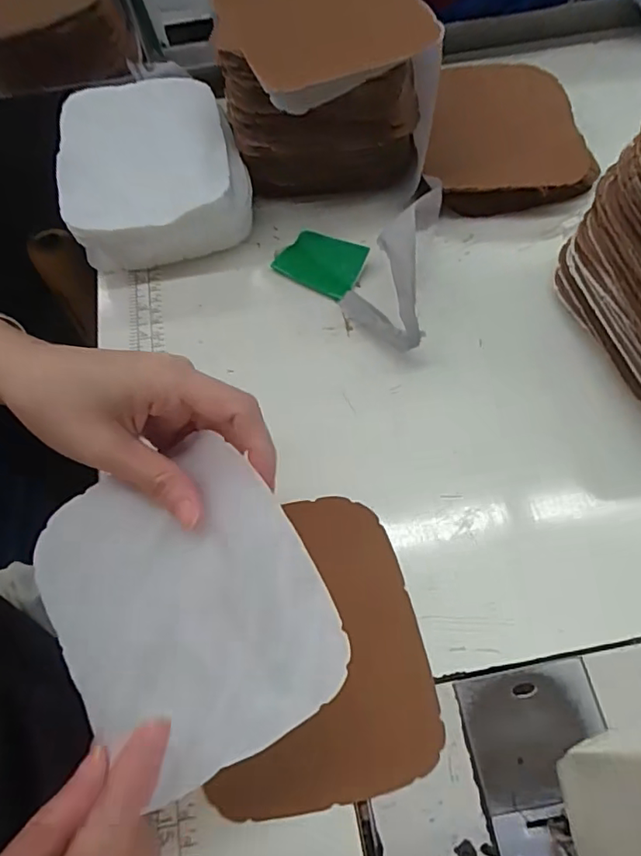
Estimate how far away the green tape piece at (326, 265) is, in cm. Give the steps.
Edges: (277, 254), (353, 287)
True size ≈ 5.7 cm
Size in the image = sqrt((353 - 277)^2 + (287 - 254)^2) = 83 px
Focal length ≈ 570 px
Depth = focal length * true size / size in the image = 570 * 5.7 / 83 = 39.1 cm
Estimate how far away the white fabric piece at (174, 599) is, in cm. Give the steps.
Edges: (101, 475), (256, 754)
True size ≈ 13.2 cm
Size in the image = sqrt((256 - 101)^2 + (754 - 475)^2) = 319 px
Depth = focal length * true size / size in the image = 570 * 13.2 / 319 = 23.6 cm
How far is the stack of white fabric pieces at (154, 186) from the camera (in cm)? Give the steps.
Edges: (56, 174), (249, 175)
True size ≈ 13.9 cm
Size in the image = sqrt((249 - 56)^2 + (175 - 174)^2) = 193 px
Depth = focal length * true size / size in the image = 570 * 13.9 / 193 = 41.1 cm
